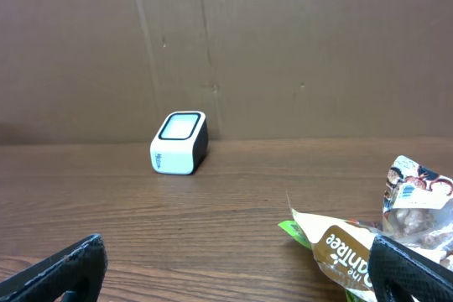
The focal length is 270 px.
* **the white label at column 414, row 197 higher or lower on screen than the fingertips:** higher
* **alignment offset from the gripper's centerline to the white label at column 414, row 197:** 17 cm to the right, then 8 cm down
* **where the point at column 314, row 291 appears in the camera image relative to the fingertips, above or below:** below
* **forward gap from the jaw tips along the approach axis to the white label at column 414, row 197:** 15 cm
